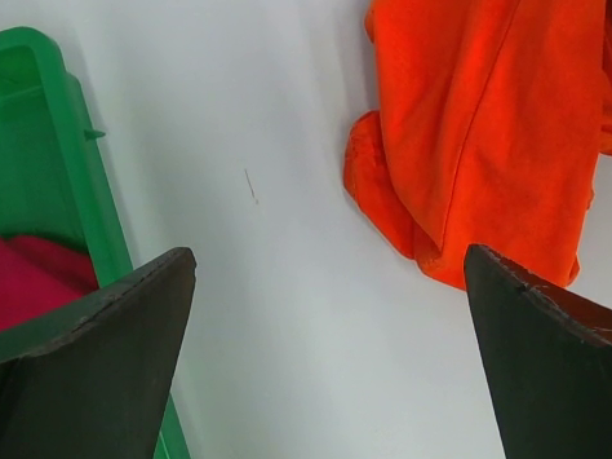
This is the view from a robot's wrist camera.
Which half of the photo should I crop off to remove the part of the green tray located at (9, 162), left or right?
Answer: Left.
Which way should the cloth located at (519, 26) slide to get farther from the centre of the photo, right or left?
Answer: Right.
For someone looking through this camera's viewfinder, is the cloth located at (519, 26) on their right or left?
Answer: Right.
